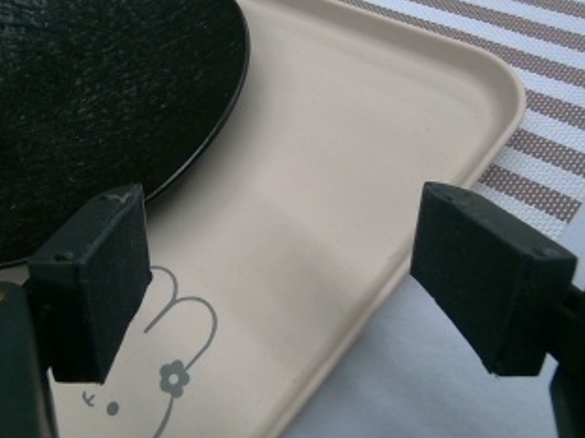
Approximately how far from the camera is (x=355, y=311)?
0.474 feet

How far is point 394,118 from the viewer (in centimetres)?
18.8

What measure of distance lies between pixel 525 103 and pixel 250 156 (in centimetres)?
12.3

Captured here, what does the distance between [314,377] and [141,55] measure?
0.185 m

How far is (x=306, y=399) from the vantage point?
0.126 m

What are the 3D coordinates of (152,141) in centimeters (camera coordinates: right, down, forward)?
(-6.3, -3.5, 17.7)

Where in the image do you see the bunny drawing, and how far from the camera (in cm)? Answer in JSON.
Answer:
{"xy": [169, 367], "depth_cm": 14.1}

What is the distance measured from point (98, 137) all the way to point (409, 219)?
0.146 meters

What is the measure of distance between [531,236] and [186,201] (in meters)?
0.134

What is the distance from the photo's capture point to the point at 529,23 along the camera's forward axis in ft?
0.702

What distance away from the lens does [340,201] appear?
0.169 meters

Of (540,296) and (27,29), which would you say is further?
(27,29)

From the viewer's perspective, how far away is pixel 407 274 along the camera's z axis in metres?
0.152

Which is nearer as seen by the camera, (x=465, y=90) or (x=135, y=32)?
(x=465, y=90)

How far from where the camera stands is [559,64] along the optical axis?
19.8 centimetres

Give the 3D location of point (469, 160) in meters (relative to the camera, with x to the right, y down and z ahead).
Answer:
(0.071, -0.024, 0.171)

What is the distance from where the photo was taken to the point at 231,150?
0.189 m
